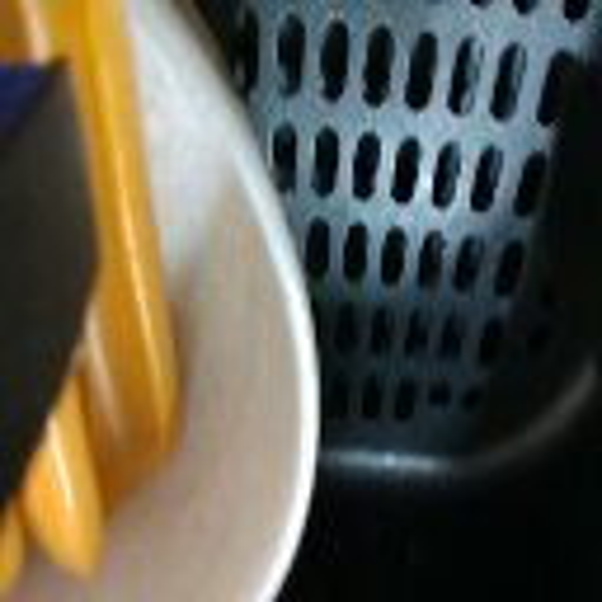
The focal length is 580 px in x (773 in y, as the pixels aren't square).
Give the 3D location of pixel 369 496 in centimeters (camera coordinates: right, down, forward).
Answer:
(3.2, 7.0, 27.6)

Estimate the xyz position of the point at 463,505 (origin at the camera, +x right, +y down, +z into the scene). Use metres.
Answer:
(0.076, 0.073, 0.276)

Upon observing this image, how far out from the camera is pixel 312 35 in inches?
7.93

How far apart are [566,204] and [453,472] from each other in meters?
0.107

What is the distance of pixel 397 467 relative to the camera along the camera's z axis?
0.279m

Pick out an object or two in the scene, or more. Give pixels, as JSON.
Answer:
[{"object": "white bowl", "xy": [223, 411]}]

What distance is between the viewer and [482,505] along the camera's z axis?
275mm

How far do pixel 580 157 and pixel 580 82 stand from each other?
0.86 inches

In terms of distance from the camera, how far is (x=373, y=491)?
0.907 feet

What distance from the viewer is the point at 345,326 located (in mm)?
259

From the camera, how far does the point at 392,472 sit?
0.913 ft

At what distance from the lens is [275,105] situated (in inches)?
8.22

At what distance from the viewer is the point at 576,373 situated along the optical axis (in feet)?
0.870

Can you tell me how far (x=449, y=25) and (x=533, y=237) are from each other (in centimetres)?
7.6

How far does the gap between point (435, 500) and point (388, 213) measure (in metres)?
0.113
